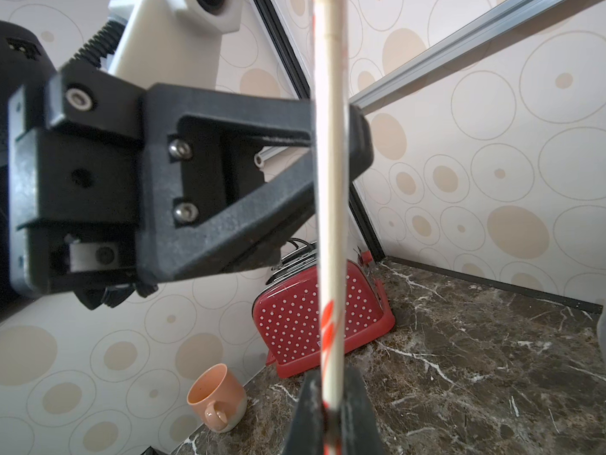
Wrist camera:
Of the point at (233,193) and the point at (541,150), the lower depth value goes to the point at (233,193).
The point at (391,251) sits 85 centimeters from the camera.
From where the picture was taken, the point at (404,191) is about 67 centimeters away.
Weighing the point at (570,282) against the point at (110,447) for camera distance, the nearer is the point at (570,282).
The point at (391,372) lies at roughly 50 centimeters from the camera.
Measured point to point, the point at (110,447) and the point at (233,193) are 81 centimeters apart.
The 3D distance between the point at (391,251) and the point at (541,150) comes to 51 centimeters.
